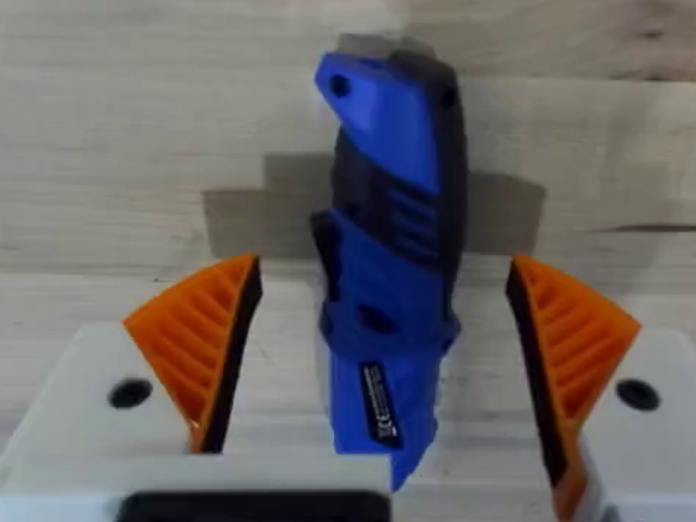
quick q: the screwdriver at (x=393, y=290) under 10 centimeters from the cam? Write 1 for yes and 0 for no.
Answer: 0
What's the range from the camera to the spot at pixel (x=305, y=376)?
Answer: The camera is 27.8 centimeters from the spot at pixel (x=305, y=376).
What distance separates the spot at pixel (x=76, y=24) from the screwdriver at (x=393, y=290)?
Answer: Estimated: 14.9 centimeters.
